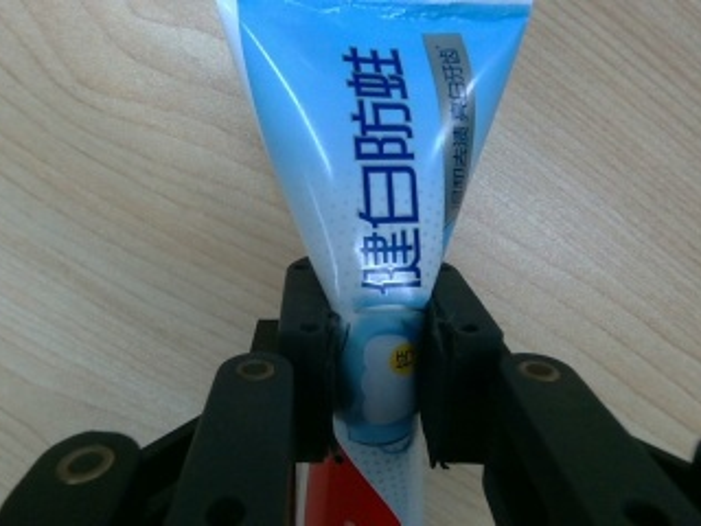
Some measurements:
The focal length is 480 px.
<question>Does the surface at (97, 439) fall at a range of less than 3.4 cm from the camera?
1: No
2: Yes</question>
<answer>1</answer>
<question>Please determine how far apart the surface at (31, 424) and the surface at (564, 384) are.
1: 7.5 cm
2: 15.1 cm
3: 30.1 cm</question>
<answer>2</answer>
<question>For this image, is the surface at (268, 47) less than 4 cm away from the camera?
1: Yes
2: No</question>
<answer>2</answer>
<question>Which is the far one, the surface at (564, 384) or the surface at (697, 101)?
1: the surface at (697, 101)
2: the surface at (564, 384)</question>
<answer>1</answer>
<question>the depth at the surface at (31, 424)?
1: 23.4 cm
2: 14.1 cm</question>
<answer>2</answer>
<question>Let me know the depth of the surface at (618, 358).
1: 15.0 cm
2: 25.7 cm
3: 8.8 cm</question>
<answer>1</answer>
